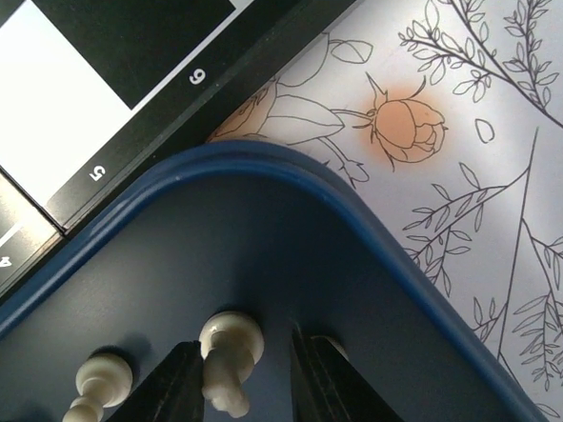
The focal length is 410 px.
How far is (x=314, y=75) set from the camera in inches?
4.17

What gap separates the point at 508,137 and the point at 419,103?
0.025 metres

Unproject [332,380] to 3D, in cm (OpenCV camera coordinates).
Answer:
(0.9, 3.0, 7.1)

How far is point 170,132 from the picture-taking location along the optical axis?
0.090 metres

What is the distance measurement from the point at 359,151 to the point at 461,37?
0.037 m

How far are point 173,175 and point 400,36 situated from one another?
0.217 ft

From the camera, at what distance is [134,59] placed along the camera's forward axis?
87 mm

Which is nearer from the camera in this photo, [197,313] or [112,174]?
[112,174]

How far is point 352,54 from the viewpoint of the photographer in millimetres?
105

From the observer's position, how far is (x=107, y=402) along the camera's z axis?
4.19 inches

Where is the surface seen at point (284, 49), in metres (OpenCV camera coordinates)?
(0.000, -0.035, 0.090)

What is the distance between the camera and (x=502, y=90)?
0.109m

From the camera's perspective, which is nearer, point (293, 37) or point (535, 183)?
point (293, 37)

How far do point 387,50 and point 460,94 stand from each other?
22 mm

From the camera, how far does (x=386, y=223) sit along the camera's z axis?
0.114 meters

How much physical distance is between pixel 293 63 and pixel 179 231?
0.170 feet

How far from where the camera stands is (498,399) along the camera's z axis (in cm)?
12.2

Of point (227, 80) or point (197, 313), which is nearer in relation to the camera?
point (227, 80)

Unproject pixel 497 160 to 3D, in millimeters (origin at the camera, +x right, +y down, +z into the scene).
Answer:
(57, -13, 113)

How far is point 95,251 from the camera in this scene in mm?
102

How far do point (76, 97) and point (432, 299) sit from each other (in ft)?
0.336
